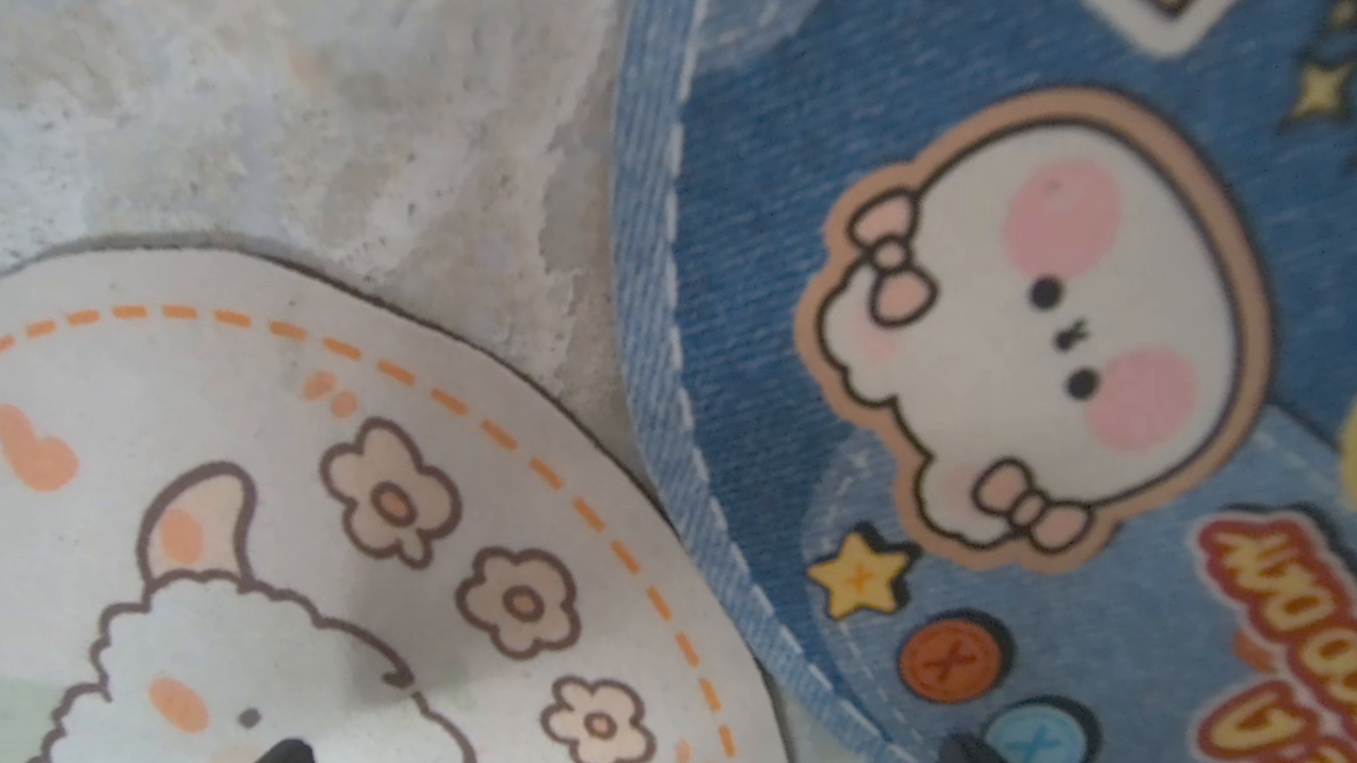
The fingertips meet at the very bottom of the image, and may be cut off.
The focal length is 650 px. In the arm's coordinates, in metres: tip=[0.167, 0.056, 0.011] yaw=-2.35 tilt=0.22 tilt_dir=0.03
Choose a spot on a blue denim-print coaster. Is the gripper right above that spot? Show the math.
Blue denim-print coaster: pixel (1129, 285)
Spot straight below the gripper: (636, 739)
Offset right in the image ≈ 0.053 m
Offset up in the image ≈ 0.065 m
Image right, in the arm's axes = (cos(yaw), sin(yaw)) = (cos(-2.35), sin(-2.35)) = (-0.703, -0.711)
Image up, in the arm's axes = (-sin(yaw), cos(yaw)) = (0.711, -0.703)
Move = offset right × image right + offset up × image up = 0.053 × (-0.703, -0.711) + 0.065 × (0.711, -0.703) = (0.009, -0.083) m
Target = tip + move = (0.167, 0.056) + (0.009, -0.083) = (0.176, -0.027) m
Distance to move = √(0.009² + (-0.083)²) = 0.083 m
Lined up (within 0.02 m)? 0.083 ≥ 0.02, so no
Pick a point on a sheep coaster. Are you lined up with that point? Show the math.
Sheep coaster: pixel (225, 534)
Spot straight below the gripper: (636, 739)
Offset right in the image ≈ -0.062 m
Offset up in the image ≈ 0.027 m
Image right, in the arm's axes = (cos(yaw), sin(yaw)) = (cos(-2.35), sin(-2.35)) = (-0.703, -0.711)
Image up, in the arm's axes = (-sin(yaw), cos(yaw)) = (0.711, -0.703)
Move = offset right × image right + offset up × image up = -0.062 × (-0.703, -0.711) + 0.027 × (0.711, -0.703) = (0.063, 0.025) m
Target = tip + move = (0.167, 0.056) + (0.063, 0.025) = (0.230, 0.081) m
Distance to move = √(0.063² + 0.025²) = 0.068 m
Lined up (within 0.02 m)? 0.068 ≥ 0.02, so no
